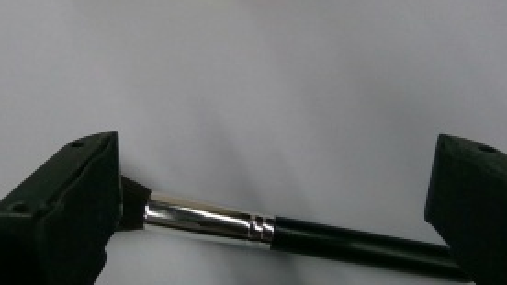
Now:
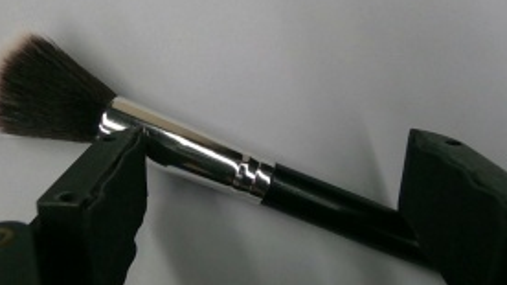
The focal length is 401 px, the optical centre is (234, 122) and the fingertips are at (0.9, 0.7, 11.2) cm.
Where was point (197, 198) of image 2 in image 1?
[224, 257]
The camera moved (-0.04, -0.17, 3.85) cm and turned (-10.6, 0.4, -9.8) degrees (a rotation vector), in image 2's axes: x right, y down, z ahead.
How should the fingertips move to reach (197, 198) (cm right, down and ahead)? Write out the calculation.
Match in image 1: (224, 257)
Lens distortion: small
Corrected for the turn = (224, 257) rotated by (10.6, -0.4, 9.8) degrees = (206, 175)
Disparity in y = 175 − 198 = -23 px
Pixels from centre = 175 − 122 = 53 px
Depth = (focal length × move down − pixels from centre × move ahead) / disparity = (401 × (-0.17) − 53 × 3.85) / (-23) = (-68.17 − 204.05) / (-23) = -272.22 / (-23) = 11.8 cm
Right of the camera = (x − centre x) × depth / focal length = (197 − 234) × 11.8 / 401 = -1.1 cm
Down from the camera = (y − centre y) × depth / focal length = (198 − 122) × 11.8 / 401 = 2.2 cm
From the fingertips = (right, down, depth) − fingertips = (-1.1, 2.2, 11.8) − (0.9, 0.7, 11.2) = (-2.0, 1.5, 0.6) cm
Between the fingers? maybe
